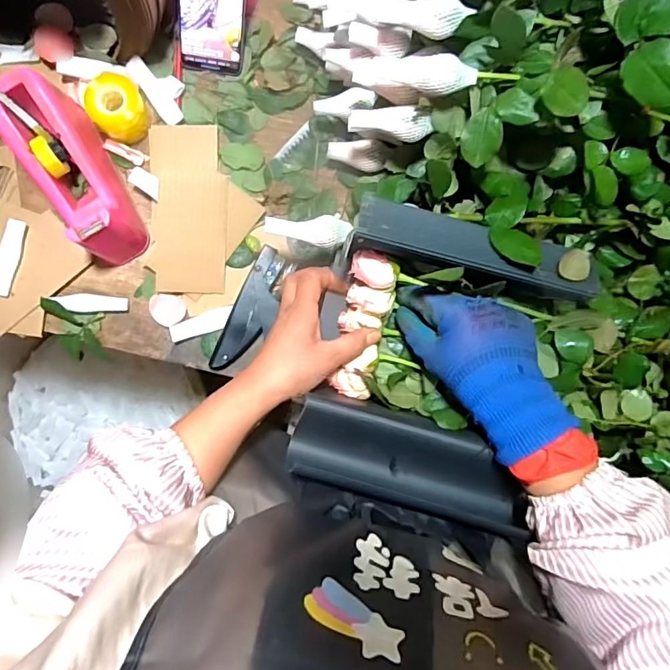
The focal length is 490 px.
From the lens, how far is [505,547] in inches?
17.76

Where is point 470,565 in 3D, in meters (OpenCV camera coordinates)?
(0.079, 0.137, 0.319)

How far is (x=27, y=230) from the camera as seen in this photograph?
52.2 cm

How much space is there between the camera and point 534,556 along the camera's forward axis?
1.297 ft

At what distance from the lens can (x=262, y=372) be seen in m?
0.427

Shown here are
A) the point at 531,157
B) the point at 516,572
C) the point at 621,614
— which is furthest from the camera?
the point at 531,157

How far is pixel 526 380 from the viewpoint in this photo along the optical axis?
1.336 ft

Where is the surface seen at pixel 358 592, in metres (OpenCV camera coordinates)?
(0.010, 0.132, 0.269)

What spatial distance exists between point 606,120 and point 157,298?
1.577 feet

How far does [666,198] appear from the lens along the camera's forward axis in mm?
521

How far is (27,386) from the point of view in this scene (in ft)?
3.556

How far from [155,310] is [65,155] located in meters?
0.193

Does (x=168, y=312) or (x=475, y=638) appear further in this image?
(x=168, y=312)

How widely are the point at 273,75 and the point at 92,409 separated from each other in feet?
2.854

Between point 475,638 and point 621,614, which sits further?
point 621,614

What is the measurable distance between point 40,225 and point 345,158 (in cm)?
36.1

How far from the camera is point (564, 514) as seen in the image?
0.375 meters

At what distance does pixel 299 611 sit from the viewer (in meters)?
0.249

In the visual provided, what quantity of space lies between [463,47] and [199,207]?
316 millimetres

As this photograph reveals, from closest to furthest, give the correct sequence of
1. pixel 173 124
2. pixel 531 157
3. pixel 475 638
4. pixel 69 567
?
pixel 475 638 → pixel 69 567 → pixel 531 157 → pixel 173 124

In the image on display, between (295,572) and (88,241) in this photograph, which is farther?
(88,241)

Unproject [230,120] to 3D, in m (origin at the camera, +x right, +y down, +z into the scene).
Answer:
(-0.128, -0.261, 0.563)

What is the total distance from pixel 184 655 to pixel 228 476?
226 millimetres
